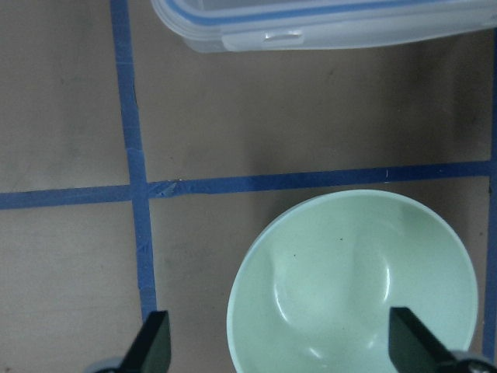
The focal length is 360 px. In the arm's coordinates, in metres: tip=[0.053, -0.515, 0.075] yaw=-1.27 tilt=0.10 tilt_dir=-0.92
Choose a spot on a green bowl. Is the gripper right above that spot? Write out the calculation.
Green bowl: pixel (347, 256)
Going straight down, the gripper lands at: (260, 274)
Error right in the image ~ 0.058 m
Error up in the image ~ 0.005 m
Image right, in the arm's axes = (cos(yaw), sin(yaw)) = (cos(-1.27), sin(-1.27)) = (0.296, -0.955)
Image up, in the arm's axes = (-sin(yaw), cos(yaw)) = (0.955, 0.296)
Move = error right * image right + error up * image up = 0.058 * (0.296, -0.955) + 0.005 * (0.955, 0.296) = (0.022, -0.054) m
New position = tip + move = (0.053, -0.515) + (0.022, -0.054) = (0.075, -0.569) m
Length of the move = sqrt(0.022**2 + (-0.054)**2) = 0.058 m
Lined up (within 0.02 m)? 0.058 >= 0.02, so no
